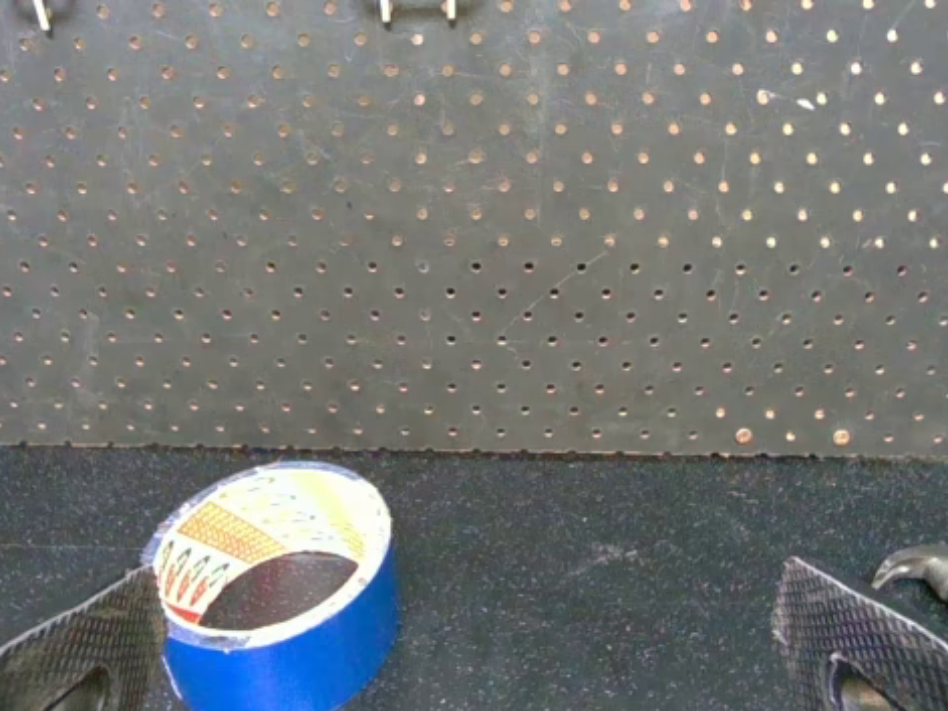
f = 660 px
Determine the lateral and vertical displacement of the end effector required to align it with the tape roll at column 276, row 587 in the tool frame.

Left by 8.7 centimetres / down by 14.5 centimetres

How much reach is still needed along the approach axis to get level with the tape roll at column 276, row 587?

13.2 centimetres

